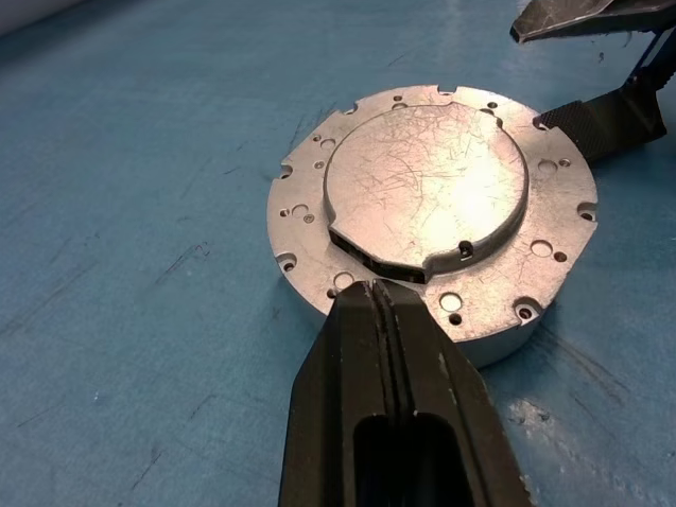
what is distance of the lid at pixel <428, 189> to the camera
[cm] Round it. about 12 centimetres
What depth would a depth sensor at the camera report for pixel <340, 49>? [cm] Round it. about 30 centimetres
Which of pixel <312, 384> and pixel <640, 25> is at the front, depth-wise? pixel <312, 384>
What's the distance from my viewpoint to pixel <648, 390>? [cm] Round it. about 11 centimetres
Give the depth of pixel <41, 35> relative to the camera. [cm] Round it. about 41 centimetres
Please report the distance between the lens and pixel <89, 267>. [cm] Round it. about 17 centimetres
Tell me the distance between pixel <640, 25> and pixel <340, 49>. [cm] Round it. about 20 centimetres
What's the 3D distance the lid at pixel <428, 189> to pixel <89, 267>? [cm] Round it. about 14 centimetres
